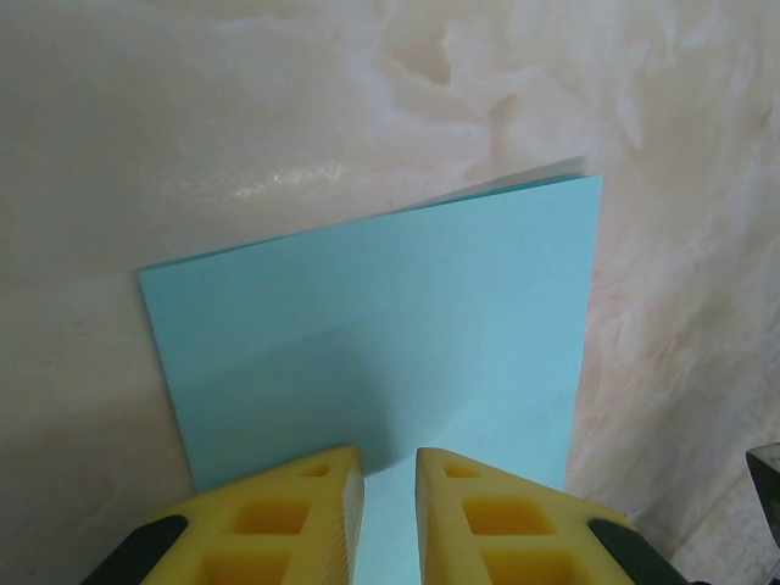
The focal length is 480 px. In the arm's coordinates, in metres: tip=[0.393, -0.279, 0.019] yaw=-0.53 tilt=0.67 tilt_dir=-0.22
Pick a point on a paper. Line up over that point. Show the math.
Paper: at (394, 334)
Going straight down, the gripper lands at: (374, 462)
Offset right in the picture ≈ 0.004 m
Offset up in the picture ≈ 0.027 m
Picture right, in the arm's axes = (cos(yaw), sin(yaw)) = (cos(-0.53), sin(-0.53)) = (0.863, -0.506)
Picture up, in the arm's axes = (-sin(yaw), cos(yaw)) = (0.506, 0.863)
Move = offset right × picture right + offset up × picture up = 0.004 × (0.863, -0.506) + 0.027 × (0.506, 0.863) = (0.017, 0.021) m
New position = tip + move = (0.393, -0.279) + (0.017, 0.021) = (0.410, -0.258) m
Distance to move = √(0.017² + 0.021²) = 0.027 m
Lined up already (within 0.02 m)? 0.027 ≥ 0.02, so no
